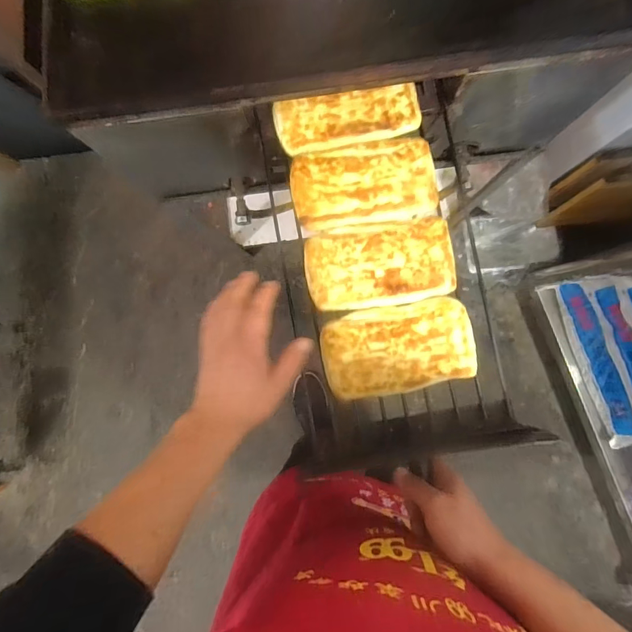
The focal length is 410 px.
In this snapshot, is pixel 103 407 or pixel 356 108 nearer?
pixel 356 108

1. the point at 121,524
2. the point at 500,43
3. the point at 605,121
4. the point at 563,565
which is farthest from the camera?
the point at 563,565

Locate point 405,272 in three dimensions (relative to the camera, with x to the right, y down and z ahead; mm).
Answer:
(102, -51, 461)

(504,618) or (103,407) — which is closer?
(504,618)

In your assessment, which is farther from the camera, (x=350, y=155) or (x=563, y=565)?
(x=563, y=565)

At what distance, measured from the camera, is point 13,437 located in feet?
4.536

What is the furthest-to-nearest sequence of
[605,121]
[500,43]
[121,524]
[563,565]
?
[563,565], [605,121], [500,43], [121,524]

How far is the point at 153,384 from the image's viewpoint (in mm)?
1363

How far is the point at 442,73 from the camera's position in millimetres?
417

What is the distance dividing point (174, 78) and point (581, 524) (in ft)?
5.192

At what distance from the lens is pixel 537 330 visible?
52.07 inches

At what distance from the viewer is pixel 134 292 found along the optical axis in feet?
4.451

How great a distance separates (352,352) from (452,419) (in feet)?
0.476

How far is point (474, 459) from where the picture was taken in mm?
1341

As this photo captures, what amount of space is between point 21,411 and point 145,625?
767mm

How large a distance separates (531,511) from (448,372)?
1.141 metres

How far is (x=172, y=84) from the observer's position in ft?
1.473

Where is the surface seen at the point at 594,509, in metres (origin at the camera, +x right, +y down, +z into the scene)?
(0.851, 0.583, 1.305)

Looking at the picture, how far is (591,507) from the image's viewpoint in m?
1.307

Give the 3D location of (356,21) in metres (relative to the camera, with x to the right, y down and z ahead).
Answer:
(0.046, -0.330, 0.432)

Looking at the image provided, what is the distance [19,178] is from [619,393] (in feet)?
6.559

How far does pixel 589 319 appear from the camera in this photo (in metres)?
1.048

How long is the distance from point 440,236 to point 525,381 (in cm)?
105.6
